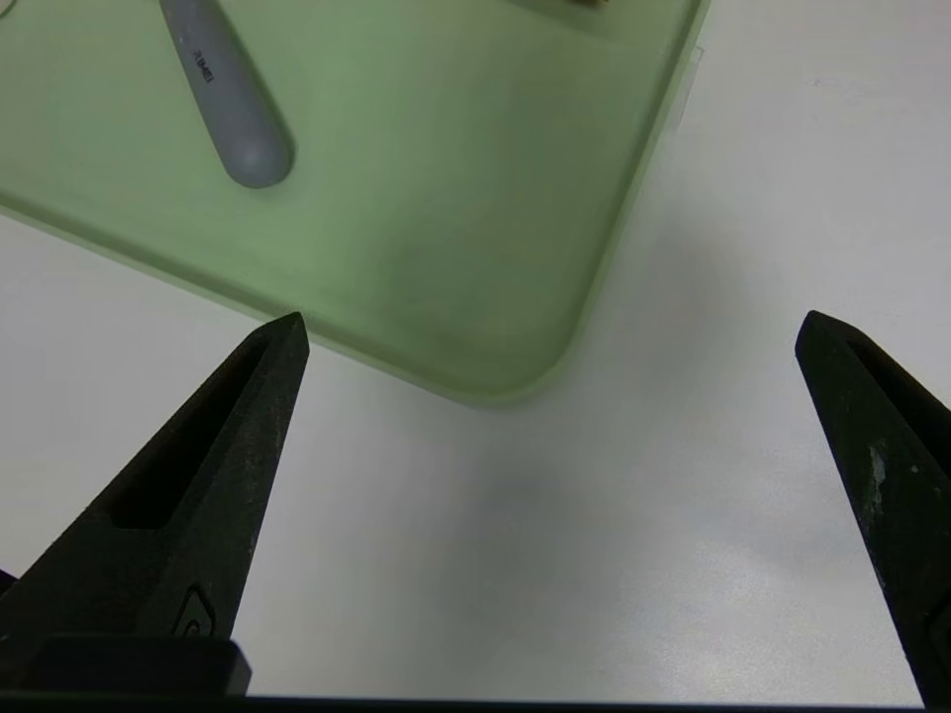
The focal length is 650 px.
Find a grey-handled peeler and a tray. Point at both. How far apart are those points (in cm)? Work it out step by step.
Grey-handled peeler: pixel (240, 122), depth: about 22.3 cm
Tray: pixel (470, 107), depth: about 23.0 cm
Difference in the image plane: about 8.0 cm
Depth difference = 23.0 - 22.3 = 0.7 cm
Straight-line distance = sqrt(difference in the image plane^2 + depth difference^2) = sqrt(8.0^2 + 0.7^2) = 8.0 cm
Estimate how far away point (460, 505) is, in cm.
23.0
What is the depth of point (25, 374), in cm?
26.5
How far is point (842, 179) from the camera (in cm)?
20.8
